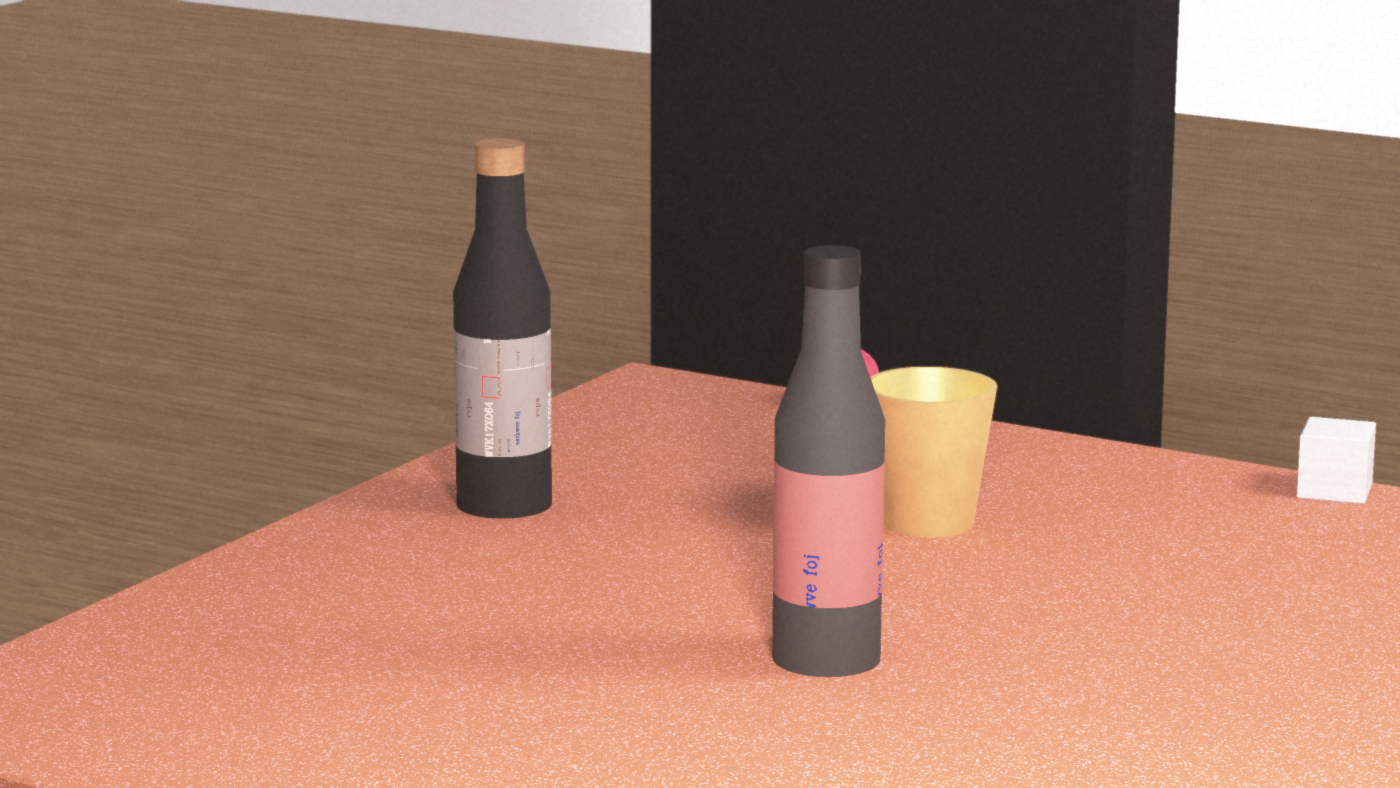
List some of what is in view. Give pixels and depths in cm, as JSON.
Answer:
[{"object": "bottle", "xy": [829, 485], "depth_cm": 185.4}]

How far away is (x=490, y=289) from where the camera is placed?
210.9cm

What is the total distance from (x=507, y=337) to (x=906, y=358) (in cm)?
258.7

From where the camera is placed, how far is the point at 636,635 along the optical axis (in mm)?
1947

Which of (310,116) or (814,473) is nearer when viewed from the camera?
(814,473)

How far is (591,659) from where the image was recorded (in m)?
1.91

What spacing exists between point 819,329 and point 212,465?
2.86 metres

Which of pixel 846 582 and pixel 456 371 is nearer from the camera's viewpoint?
pixel 846 582

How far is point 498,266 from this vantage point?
210.9 cm

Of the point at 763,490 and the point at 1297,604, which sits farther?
the point at 763,490

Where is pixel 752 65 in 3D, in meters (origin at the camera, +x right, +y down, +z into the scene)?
(0.071, -0.444, 4.681)

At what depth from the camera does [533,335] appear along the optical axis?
2.12 m

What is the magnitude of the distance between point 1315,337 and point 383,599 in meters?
3.44

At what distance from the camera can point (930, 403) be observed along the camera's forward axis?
207.9 cm

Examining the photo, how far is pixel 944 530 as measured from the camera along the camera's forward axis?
2.12m

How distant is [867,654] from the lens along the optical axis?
1.89m

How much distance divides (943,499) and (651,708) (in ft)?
1.10

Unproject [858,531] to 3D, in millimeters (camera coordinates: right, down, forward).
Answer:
(85, 74, 1866)
